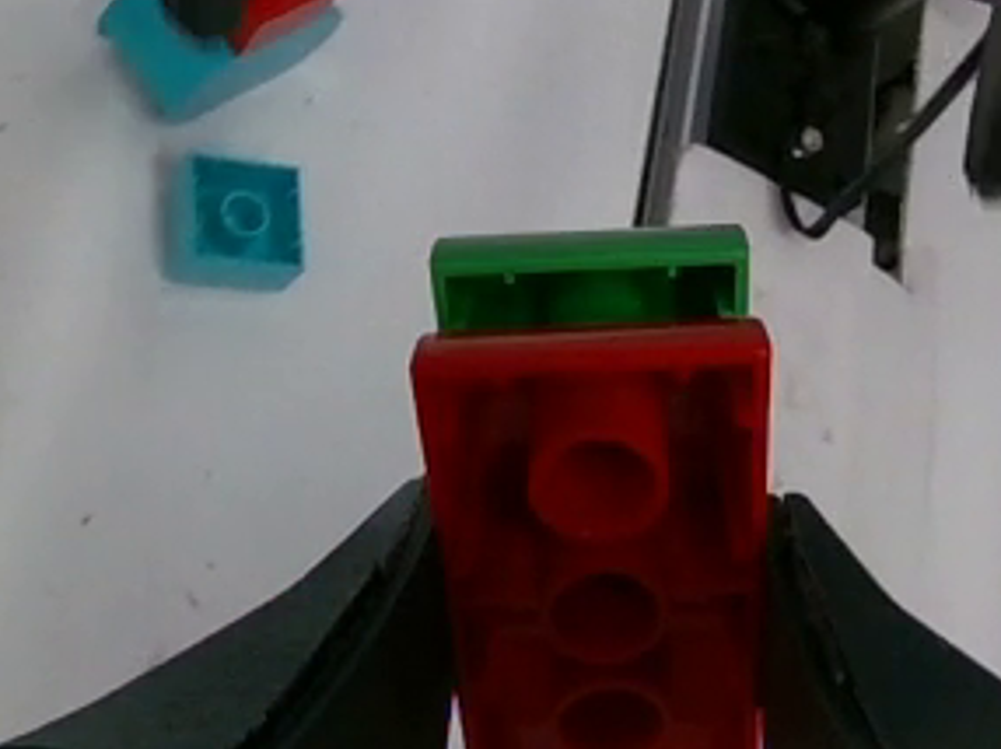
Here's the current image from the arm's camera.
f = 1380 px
If the blue brick at pixel (229, 211) were moved slightly rightward in the frame, would it get farther from the green brick at pixel (673, 271) in the image?
no

Towing the blue brick at pixel (229, 211) and the green brick at pixel (673, 271) away from the lens together, is the green brick at pixel (673, 271) the trailing one?
yes

Would light from a torch held at the green brick at pixel (673, 271) have to travel right or left across the picture to reach the blue brick at pixel (229, 211)?
left

